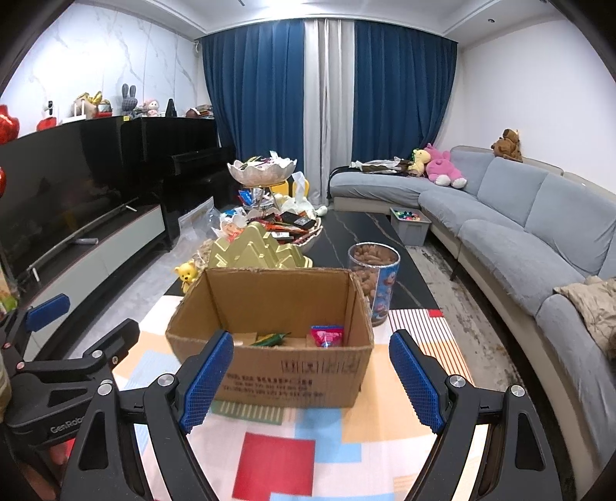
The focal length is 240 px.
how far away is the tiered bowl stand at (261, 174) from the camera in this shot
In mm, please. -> about 566 mm
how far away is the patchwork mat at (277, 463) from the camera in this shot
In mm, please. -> about 225 mm
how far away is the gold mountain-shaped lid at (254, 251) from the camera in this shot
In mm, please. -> about 391 mm
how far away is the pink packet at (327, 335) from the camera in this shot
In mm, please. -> about 370 mm
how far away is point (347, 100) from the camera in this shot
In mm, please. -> about 2140 mm
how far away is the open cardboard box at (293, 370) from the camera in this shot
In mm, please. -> about 240 mm
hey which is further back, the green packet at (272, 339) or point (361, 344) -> the green packet at (272, 339)
